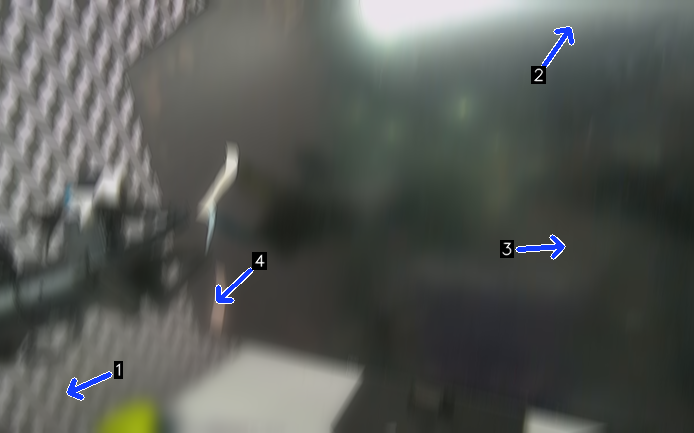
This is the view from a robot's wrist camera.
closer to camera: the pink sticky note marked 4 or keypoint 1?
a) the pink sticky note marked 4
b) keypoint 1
a)
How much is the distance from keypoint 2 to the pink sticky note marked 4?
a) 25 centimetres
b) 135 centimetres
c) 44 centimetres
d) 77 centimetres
c)
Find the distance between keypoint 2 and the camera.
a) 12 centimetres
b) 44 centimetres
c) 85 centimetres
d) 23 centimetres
d)
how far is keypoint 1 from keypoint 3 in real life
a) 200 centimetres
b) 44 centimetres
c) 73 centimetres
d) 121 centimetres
c)
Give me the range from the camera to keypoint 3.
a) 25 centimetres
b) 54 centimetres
a)
